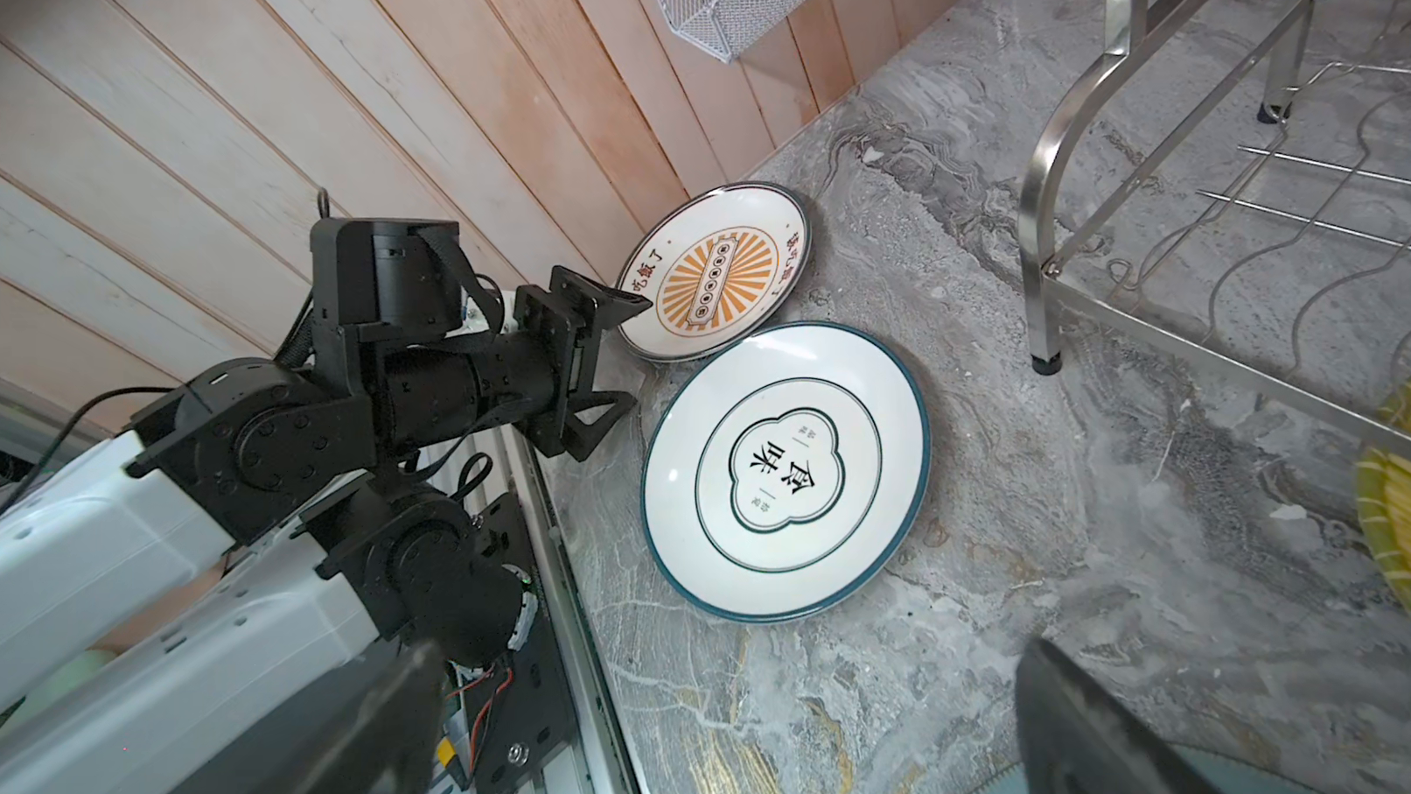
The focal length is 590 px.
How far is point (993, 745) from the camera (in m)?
0.268
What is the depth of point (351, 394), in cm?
29.6
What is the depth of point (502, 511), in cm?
48.2
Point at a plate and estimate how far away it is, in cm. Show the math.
Position in the image: (787, 464)
Opposite edges: (667, 577), (904, 369)
Size in pixels = sqrt((904 - 667)^2 + (577 - 369)^2) = 315 px
Physical size: about 19.4 cm
Distance from the camera = focal length * physical size / size in pixels = 590 * 19.4 / 315 = 36.3 cm
